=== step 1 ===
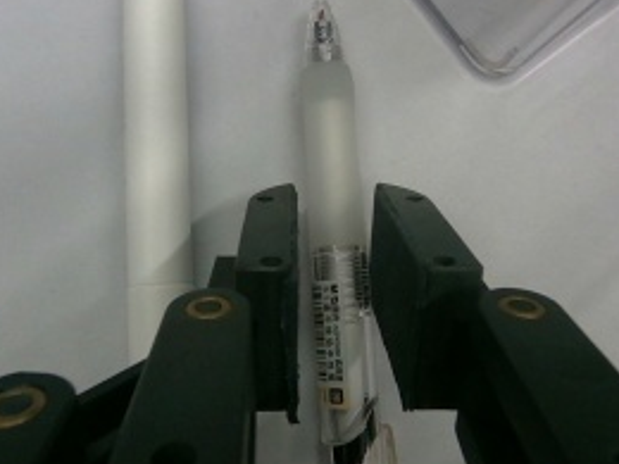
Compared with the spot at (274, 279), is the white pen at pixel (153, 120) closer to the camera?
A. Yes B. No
B
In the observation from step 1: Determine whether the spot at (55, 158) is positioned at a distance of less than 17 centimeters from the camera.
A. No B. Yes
B
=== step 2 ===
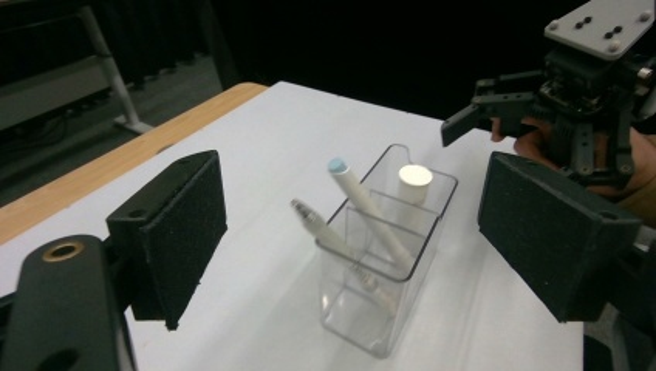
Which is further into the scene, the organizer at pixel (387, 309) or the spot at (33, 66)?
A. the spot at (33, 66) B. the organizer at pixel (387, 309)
A
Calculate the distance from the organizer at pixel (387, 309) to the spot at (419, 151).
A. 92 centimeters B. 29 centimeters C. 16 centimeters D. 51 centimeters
B
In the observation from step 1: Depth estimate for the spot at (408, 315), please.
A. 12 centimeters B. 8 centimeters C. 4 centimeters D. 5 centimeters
B
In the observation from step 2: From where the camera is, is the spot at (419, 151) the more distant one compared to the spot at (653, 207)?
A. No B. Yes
B
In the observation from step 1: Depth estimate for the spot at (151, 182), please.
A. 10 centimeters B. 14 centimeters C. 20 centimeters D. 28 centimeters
A
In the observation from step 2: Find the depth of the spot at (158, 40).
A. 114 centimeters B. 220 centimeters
B
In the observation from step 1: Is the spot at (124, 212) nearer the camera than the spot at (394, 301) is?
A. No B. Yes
A
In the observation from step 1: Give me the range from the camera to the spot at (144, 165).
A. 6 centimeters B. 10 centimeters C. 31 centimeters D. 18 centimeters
B
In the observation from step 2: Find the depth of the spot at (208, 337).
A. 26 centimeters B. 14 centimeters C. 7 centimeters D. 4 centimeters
A
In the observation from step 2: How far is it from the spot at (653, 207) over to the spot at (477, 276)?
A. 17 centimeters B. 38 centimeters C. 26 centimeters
A
